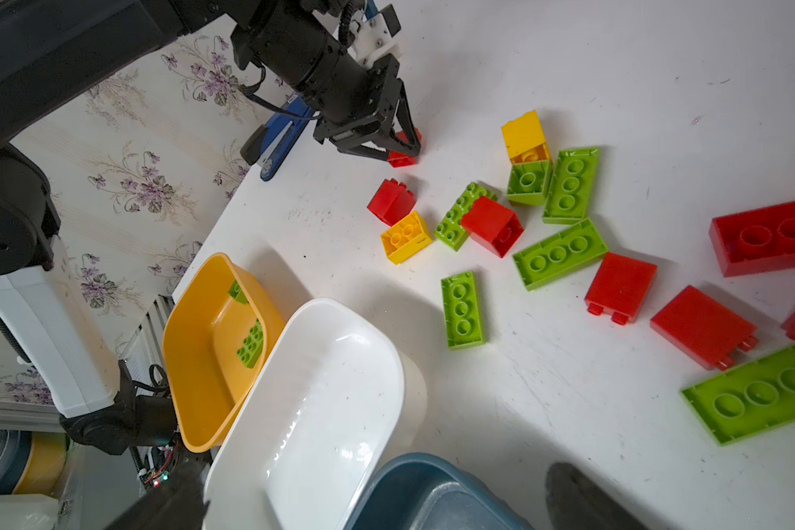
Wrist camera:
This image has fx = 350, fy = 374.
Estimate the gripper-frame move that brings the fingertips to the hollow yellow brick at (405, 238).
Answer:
4.1 cm to the right, 4.8 cm down and 29.5 cm forward
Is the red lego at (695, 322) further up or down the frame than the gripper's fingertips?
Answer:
up
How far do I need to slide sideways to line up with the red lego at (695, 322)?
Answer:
20.3 cm to the right
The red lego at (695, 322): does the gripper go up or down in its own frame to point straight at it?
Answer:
down
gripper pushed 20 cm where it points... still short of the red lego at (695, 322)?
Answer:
no
